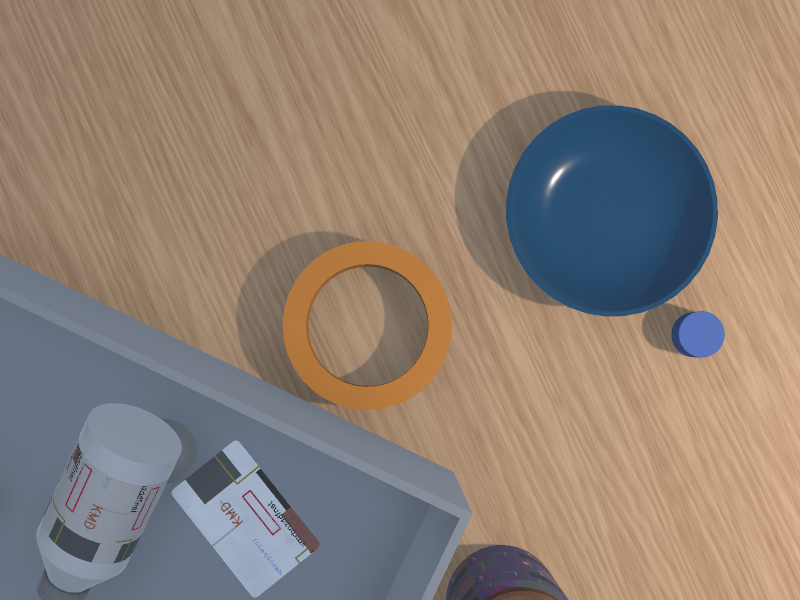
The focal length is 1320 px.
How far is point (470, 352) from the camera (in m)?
0.839
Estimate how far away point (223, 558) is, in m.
0.830
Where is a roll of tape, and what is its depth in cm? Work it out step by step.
Location: (308, 295)
Opposite edges: (283, 325), (451, 325)
Size in the image = 451 - 283 = 168 px
Actual size ≈ 10.4 cm
Distance = focal length * actual size / size in the image = 1320 * 10.4 / 168 = 81.7 cm
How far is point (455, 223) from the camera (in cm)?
84.2
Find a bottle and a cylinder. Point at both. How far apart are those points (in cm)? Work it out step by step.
Bottle: at (104, 499), depth ≈ 74.4 cm
Cylinder: at (698, 334), depth ≈ 81.7 cm
Offset across the image ≈ 36.3 cm
Depth offset = 81.7 - 74.4 = 7.3 cm
Distance = sqrt(offset across the image^2 + depth offset^2) = sqrt(36.3^2 + 7.3^2) = 37.0 cm
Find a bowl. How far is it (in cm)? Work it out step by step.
Location: (611, 210)
Opposite edges: (506, 210), (717, 210)
Size in the image = 717 - 506 = 211 px
Actual size ≈ 13.0 cm
Distance = focal length * actual size / size in the image = 1320 * 13.0 / 211 = 81.3 cm
